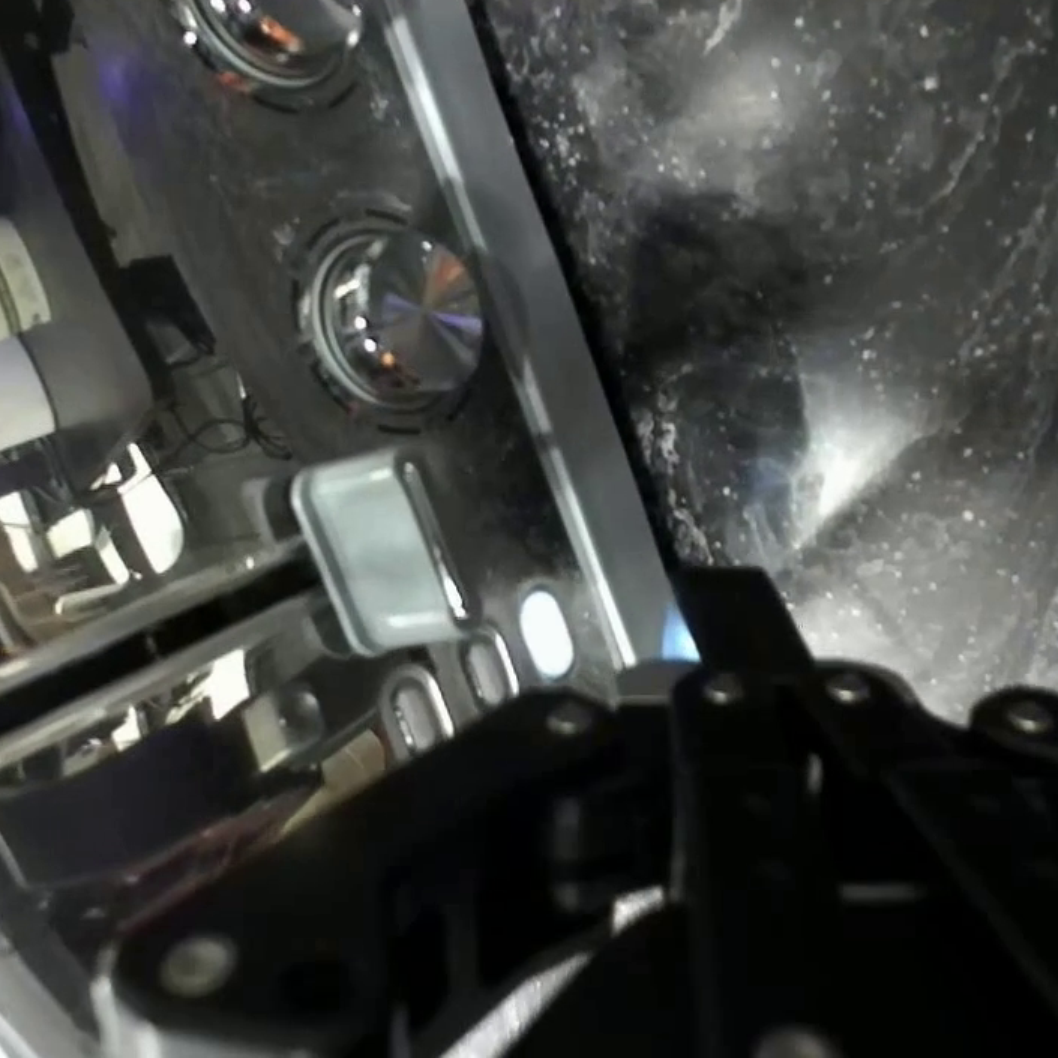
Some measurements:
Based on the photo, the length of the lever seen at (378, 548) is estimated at 3cm.
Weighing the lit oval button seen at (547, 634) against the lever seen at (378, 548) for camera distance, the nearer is the lever.
